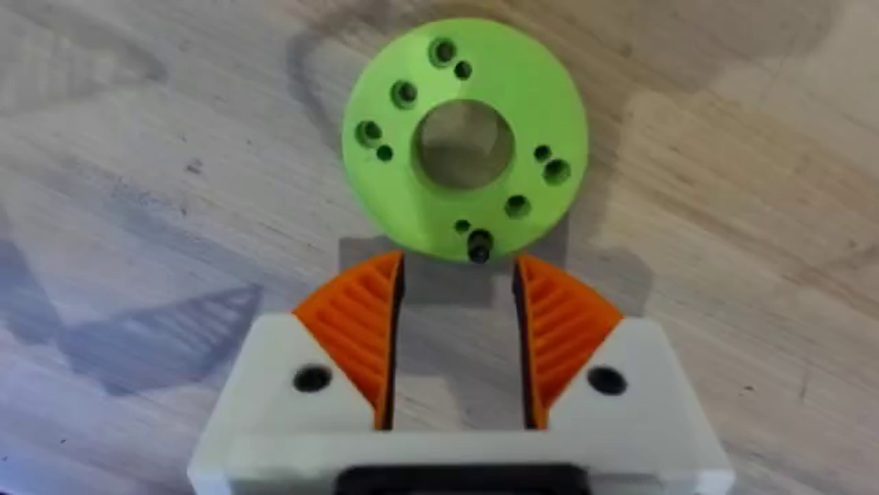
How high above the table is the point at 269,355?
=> ~0.116 m
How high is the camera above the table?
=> ~0.198 m
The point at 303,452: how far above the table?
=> ~0.139 m
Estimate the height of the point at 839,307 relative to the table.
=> ~0.000 m
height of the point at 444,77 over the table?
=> ~0.019 m
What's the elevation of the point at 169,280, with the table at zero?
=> ~0.000 m
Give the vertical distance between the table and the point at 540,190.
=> ~0.016 m
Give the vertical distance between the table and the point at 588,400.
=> ~0.126 m
